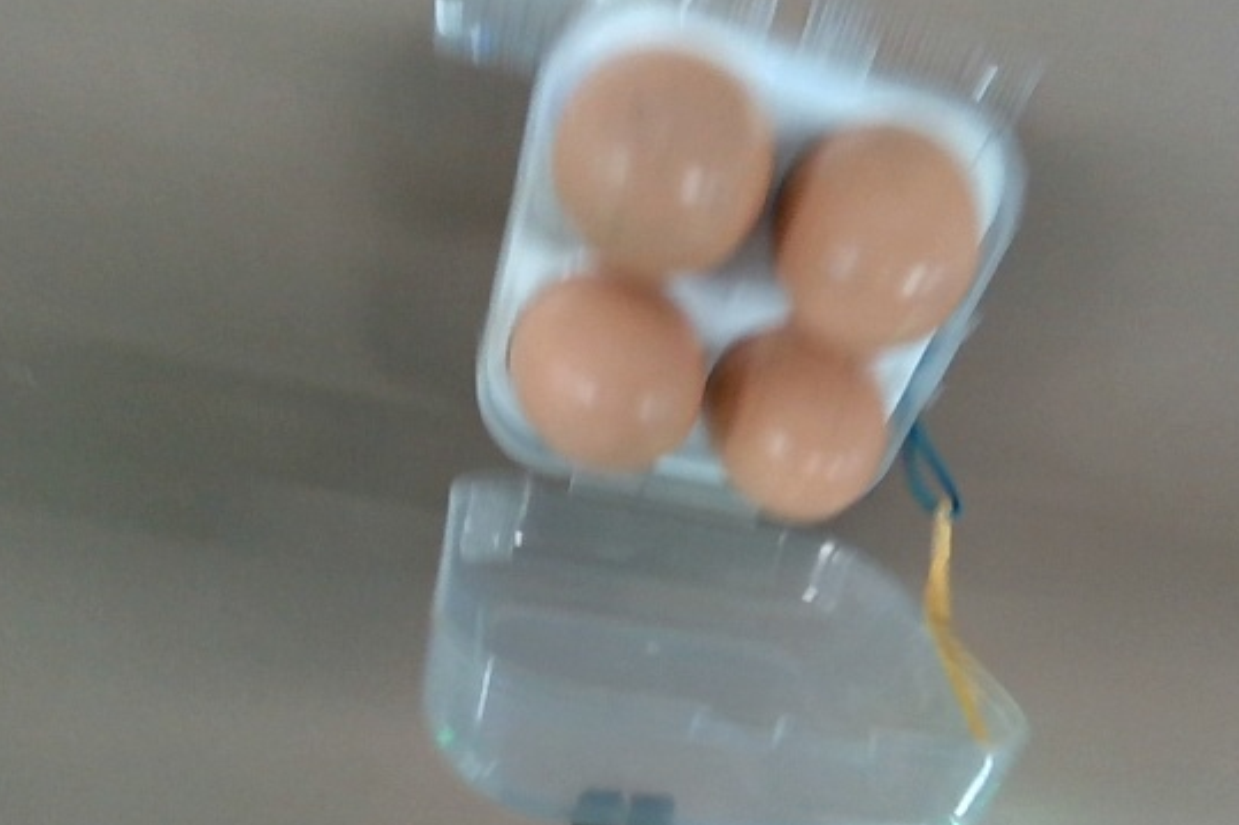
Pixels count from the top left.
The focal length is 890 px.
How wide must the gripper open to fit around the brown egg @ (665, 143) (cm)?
4.3 centimetres
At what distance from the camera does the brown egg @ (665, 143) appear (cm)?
16.7 centimetres
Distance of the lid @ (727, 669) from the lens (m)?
0.229 metres
